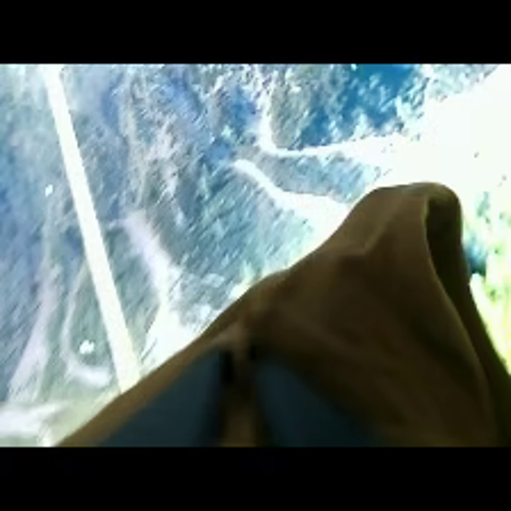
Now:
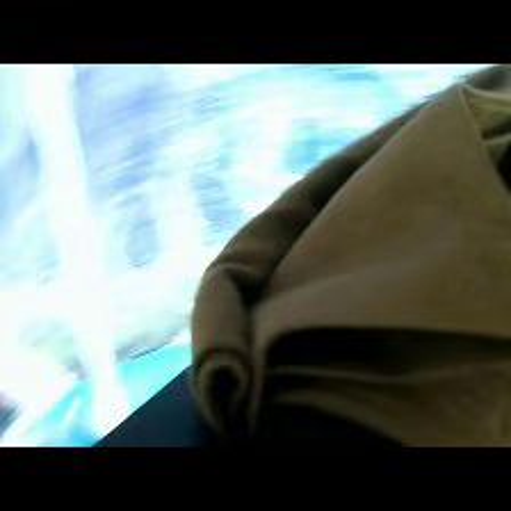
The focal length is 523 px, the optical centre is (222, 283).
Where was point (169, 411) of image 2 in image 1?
on the gripper
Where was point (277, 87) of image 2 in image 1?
out of view
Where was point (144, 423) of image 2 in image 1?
on the gripper
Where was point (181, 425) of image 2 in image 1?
on the gripper
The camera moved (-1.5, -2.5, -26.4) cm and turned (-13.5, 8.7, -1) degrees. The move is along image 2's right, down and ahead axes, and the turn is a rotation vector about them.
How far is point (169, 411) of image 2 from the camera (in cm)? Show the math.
Match in image 1: it moves with the camera, so can't triangulate
Depth by eye ≈ 11.8 cm
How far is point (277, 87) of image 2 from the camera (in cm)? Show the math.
Match in image 1: out of view, so can't triangulate
Depth by eye ≈ 51.2 cm
